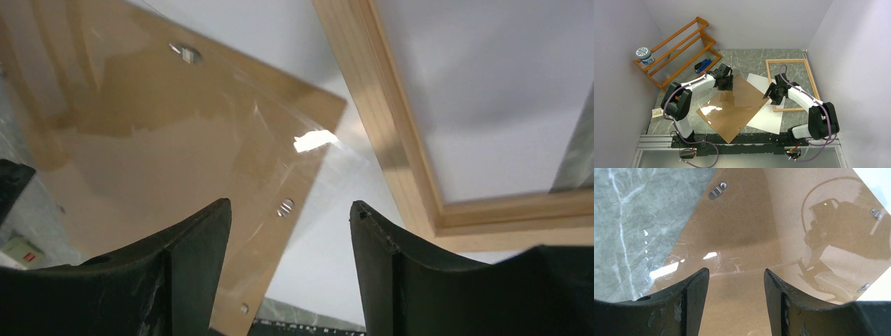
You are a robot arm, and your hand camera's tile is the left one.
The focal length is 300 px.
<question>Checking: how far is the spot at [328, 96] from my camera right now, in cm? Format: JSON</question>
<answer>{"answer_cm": 17.3}</answer>
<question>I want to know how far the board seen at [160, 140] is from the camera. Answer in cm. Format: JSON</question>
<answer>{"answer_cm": 24.7}</answer>
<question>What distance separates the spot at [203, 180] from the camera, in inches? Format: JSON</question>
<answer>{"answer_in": 10.1}</answer>
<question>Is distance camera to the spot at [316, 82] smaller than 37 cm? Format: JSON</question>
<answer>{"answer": true}</answer>
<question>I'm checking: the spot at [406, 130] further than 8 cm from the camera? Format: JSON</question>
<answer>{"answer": true}</answer>
